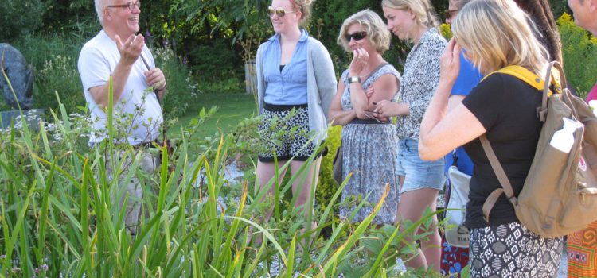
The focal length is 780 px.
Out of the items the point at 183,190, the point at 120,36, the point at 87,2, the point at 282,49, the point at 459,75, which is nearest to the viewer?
the point at 183,190

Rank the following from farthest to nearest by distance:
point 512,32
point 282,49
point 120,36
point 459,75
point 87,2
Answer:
point 87,2 → point 282,49 → point 120,36 → point 459,75 → point 512,32

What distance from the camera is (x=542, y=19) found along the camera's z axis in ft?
11.4

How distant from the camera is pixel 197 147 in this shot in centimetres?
265

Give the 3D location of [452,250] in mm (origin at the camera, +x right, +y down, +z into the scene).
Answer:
(769, 558, 3893)

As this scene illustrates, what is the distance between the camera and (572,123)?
255 cm

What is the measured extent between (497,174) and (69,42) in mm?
15442

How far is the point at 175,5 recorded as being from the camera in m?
18.1

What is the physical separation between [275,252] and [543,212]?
0.96 meters

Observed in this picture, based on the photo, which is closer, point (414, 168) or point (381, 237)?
point (381, 237)

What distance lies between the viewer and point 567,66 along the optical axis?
6.53 metres

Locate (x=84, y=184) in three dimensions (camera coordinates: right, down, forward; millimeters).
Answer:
(-508, 109, 1855)

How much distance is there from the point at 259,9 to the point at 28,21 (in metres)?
5.39

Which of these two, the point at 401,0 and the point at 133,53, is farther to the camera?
the point at 401,0

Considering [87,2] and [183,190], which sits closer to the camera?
[183,190]

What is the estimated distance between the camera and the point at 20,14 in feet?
52.9

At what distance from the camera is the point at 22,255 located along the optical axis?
198 centimetres

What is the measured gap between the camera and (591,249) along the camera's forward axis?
2.94 m

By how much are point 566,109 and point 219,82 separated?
21.7 metres

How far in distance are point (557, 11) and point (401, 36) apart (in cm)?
1148

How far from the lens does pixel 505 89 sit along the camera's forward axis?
264cm

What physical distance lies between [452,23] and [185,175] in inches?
47.1

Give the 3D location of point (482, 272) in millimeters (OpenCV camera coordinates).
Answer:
(658, 476, 2783)
